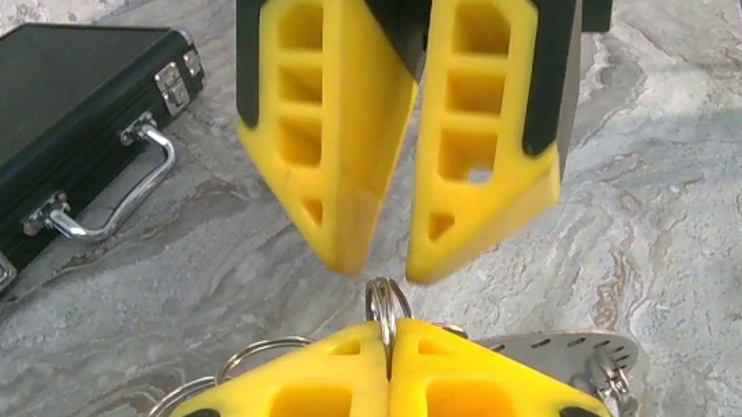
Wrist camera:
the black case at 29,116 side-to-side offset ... Left 253 millimeters
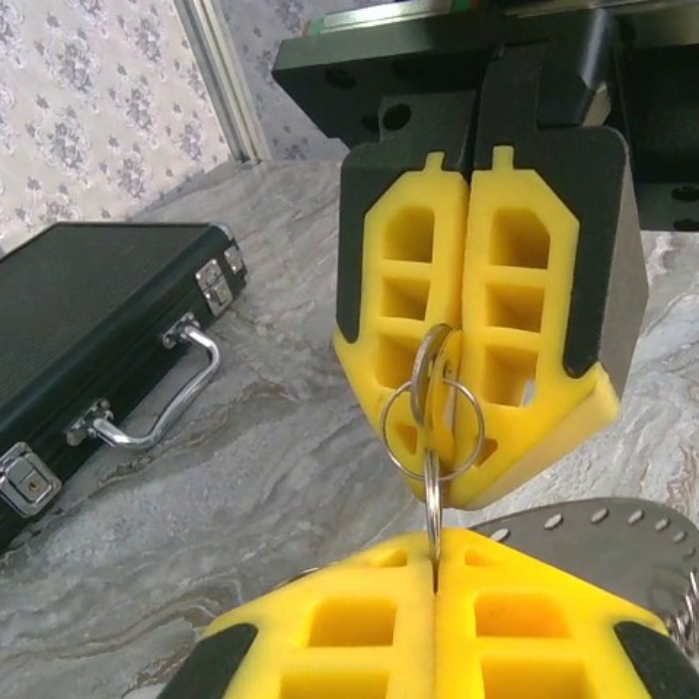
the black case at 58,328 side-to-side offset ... Left 251 millimeters
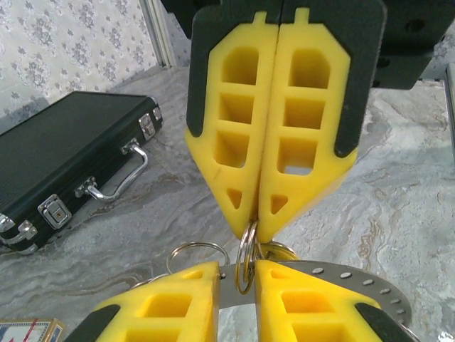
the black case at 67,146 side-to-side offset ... Left 234 millimeters
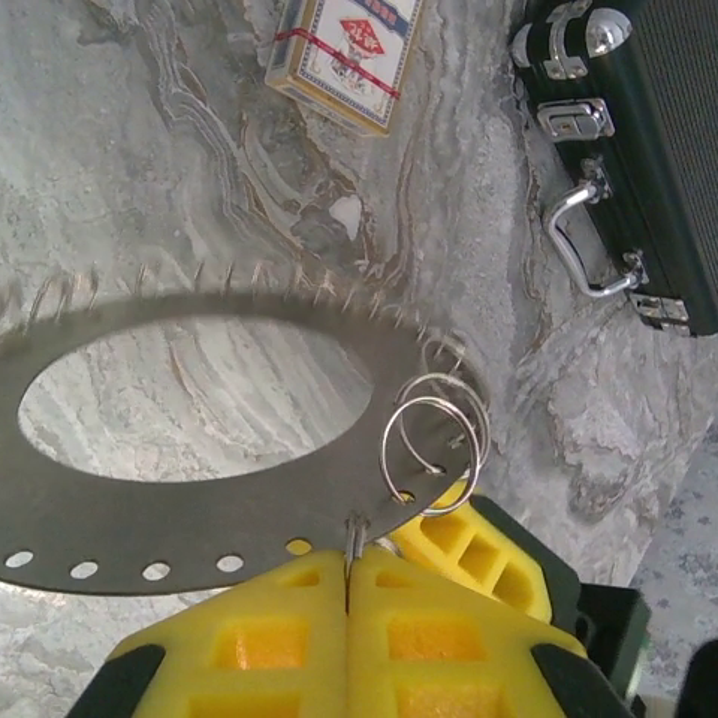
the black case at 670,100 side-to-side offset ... Right 185 millimeters
